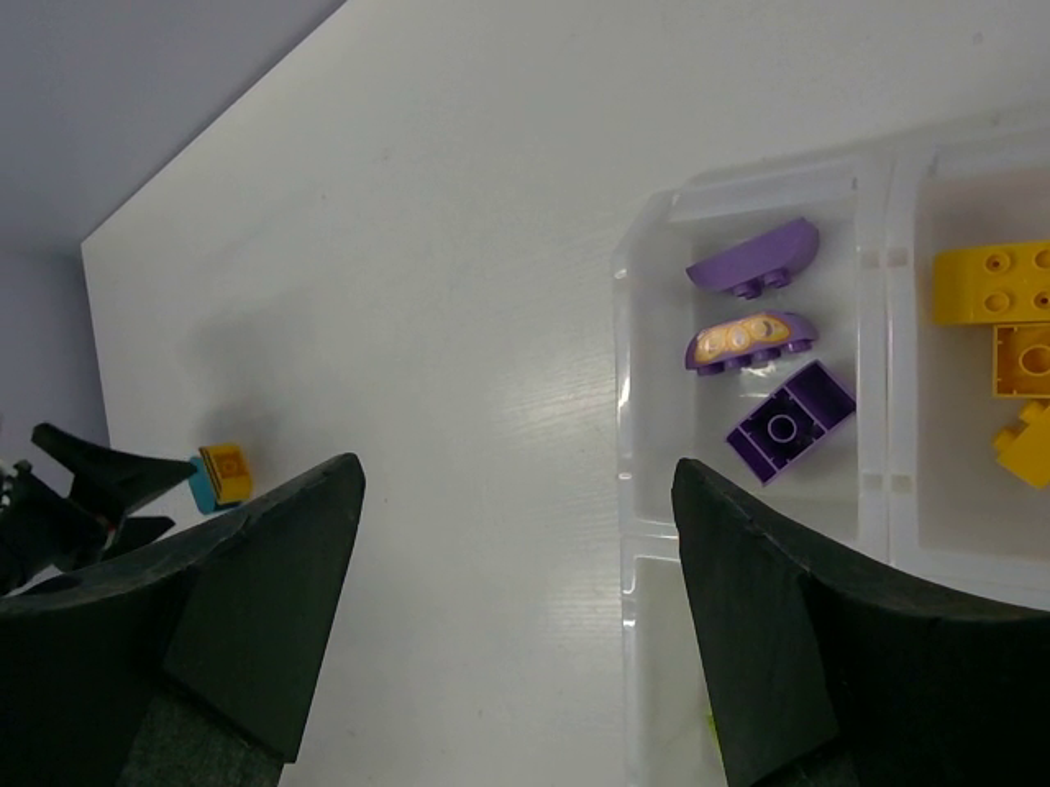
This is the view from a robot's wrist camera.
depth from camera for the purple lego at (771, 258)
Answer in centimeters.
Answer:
32cm
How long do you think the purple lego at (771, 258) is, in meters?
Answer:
0.06m
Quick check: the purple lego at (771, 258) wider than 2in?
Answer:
no
